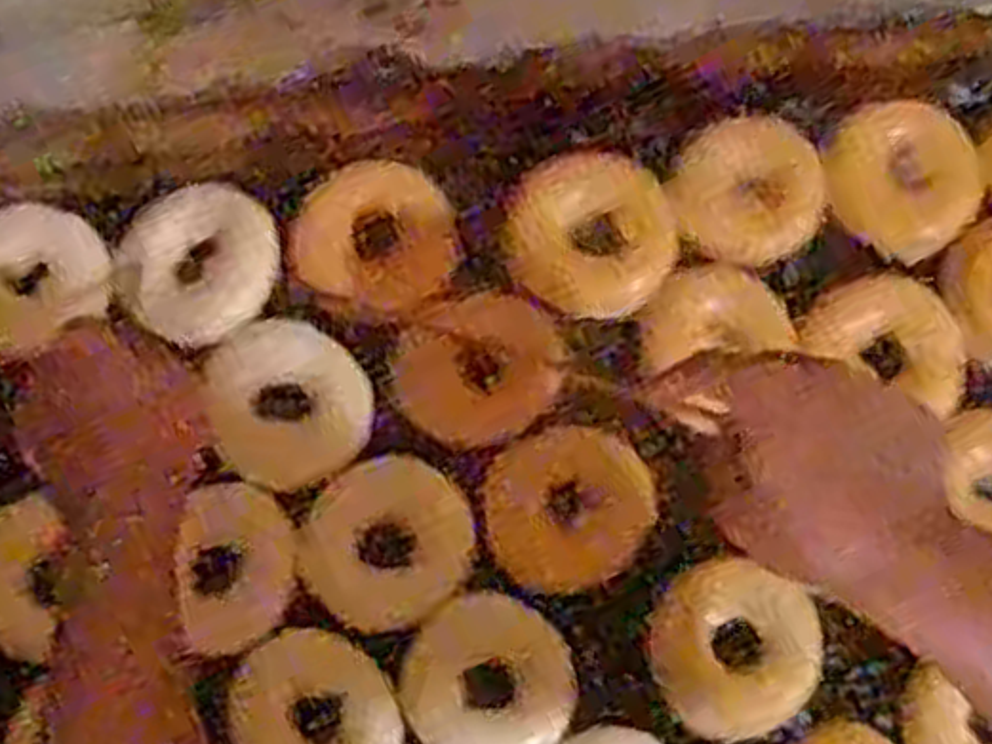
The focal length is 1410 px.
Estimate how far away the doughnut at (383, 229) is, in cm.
83.0
